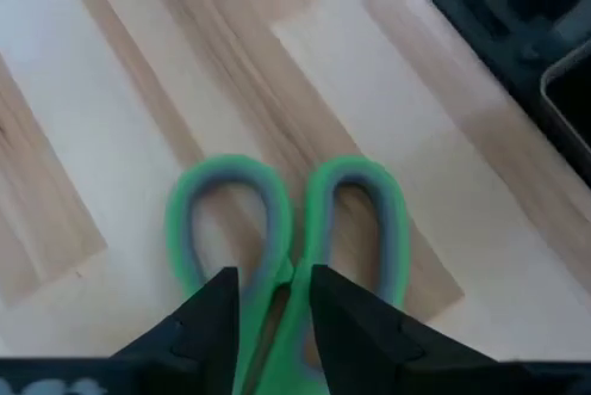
In the wrist camera image, pointing straight at the scissors at column 291, row 389 requires the gripper to move down.
Centering the tool tip on the scissors at column 291, row 389 calls for a sideways translation of 3 mm right.
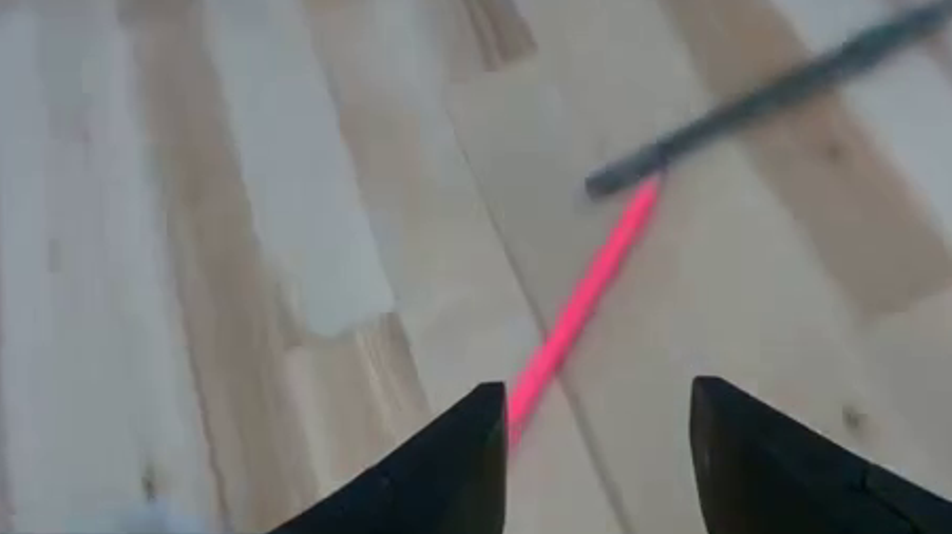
Centering the tool tip on the pink pencil at column 530, row 385 calls for a sideways translation of 15 mm left.
